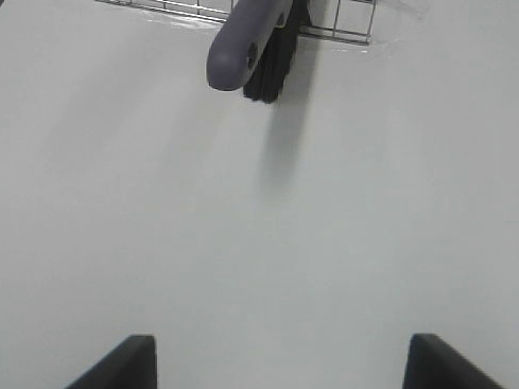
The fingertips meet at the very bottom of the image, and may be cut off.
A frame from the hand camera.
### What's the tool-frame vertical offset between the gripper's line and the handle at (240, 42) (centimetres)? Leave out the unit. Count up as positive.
6.6

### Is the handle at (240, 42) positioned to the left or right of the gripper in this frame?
left

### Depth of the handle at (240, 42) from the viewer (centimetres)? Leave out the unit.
33.5

